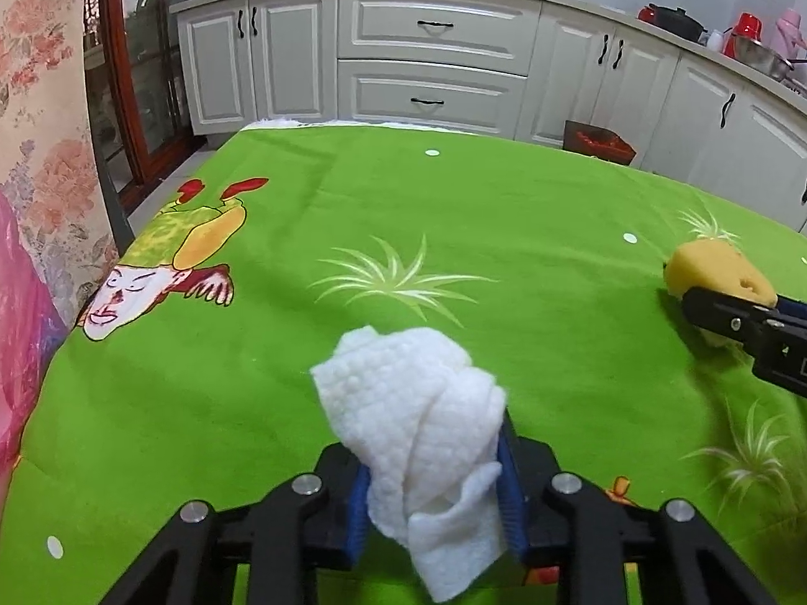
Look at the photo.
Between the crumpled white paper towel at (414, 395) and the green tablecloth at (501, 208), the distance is 16.4 centimeters.
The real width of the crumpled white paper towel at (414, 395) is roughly 3.6 centimeters.
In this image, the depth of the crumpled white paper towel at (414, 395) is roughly 9.0 centimeters.
